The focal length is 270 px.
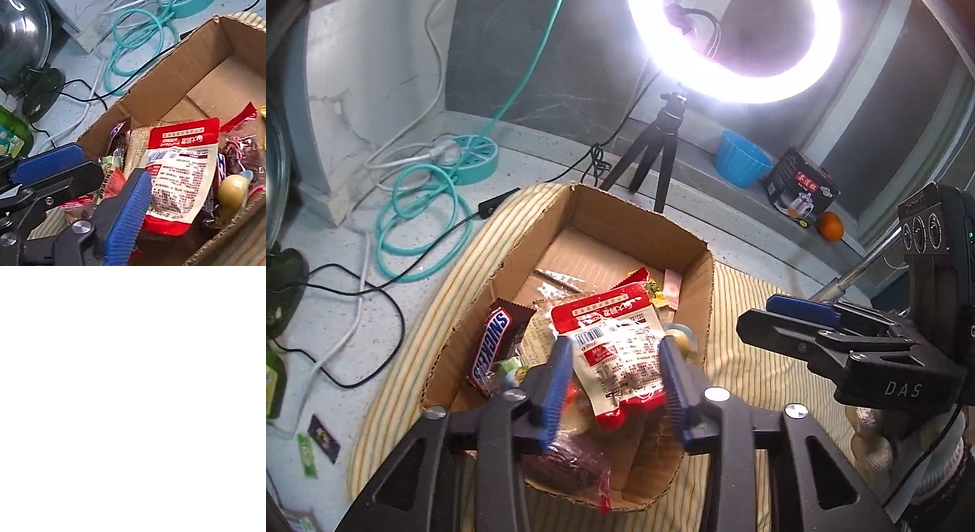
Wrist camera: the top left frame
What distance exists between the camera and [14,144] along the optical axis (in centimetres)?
49.0

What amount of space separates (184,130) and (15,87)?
0.544 metres

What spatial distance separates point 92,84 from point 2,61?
10.68 inches

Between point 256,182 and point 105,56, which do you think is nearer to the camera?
point 256,182

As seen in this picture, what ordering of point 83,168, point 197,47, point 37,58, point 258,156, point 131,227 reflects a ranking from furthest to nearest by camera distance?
point 37,58 → point 197,47 → point 258,156 → point 83,168 → point 131,227

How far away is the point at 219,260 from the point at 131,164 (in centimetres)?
12.2

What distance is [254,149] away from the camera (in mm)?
205

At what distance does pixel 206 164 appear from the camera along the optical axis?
0.644 feet

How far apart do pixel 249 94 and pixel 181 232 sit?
16.9 cm

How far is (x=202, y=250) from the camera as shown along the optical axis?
0.543ft

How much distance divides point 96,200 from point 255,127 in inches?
6.25

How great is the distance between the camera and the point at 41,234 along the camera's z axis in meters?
0.362

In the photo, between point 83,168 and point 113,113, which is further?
point 113,113

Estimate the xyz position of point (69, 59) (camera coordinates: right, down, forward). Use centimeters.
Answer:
(-15.9, -16.7, 61.0)

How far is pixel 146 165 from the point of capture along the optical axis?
232 mm

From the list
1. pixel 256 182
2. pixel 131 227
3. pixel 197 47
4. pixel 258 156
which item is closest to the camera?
pixel 131 227

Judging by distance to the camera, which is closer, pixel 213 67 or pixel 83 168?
pixel 83 168

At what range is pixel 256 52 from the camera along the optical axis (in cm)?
24.7

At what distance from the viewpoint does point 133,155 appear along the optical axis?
263 mm

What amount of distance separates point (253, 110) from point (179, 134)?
67mm

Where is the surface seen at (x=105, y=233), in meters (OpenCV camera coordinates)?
(-0.011, 0.032, 0.082)

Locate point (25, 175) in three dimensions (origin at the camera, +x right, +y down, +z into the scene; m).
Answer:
(-0.083, 0.032, 0.188)

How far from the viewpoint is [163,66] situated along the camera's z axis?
277 millimetres
